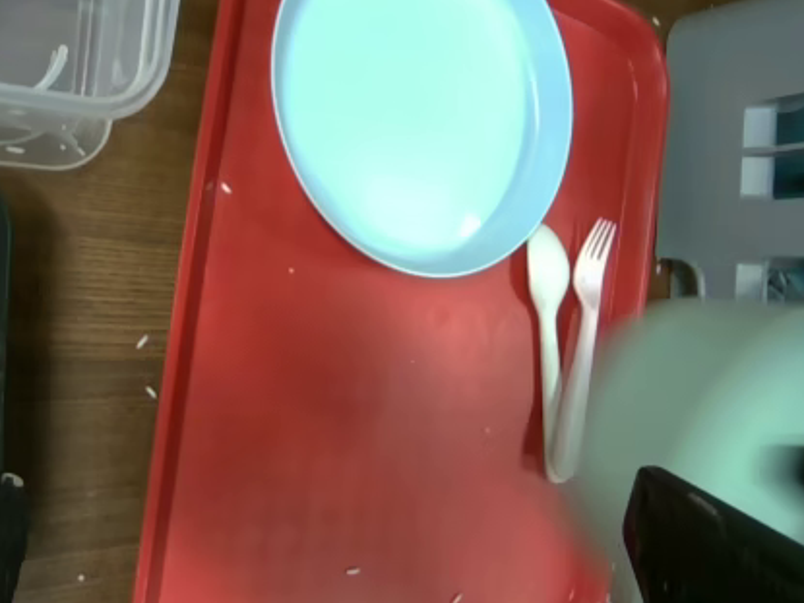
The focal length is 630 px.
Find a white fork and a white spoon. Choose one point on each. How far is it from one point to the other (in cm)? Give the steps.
White fork: at (593, 254), depth ≈ 38.8 cm
White spoon: at (547, 254), depth ≈ 36.8 cm
Gap in the image plane ≈ 3.6 cm
Depth gap = 38.8 - 36.8 = 2.0 cm
Distance = √(gap in the image plane² + depth gap²) = √(3.6² + 2.0²) = 4.1 cm
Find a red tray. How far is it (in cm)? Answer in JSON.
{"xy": [349, 419], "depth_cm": 32.0}
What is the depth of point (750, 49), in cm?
38.2
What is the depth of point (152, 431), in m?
0.28
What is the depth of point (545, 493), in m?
0.38
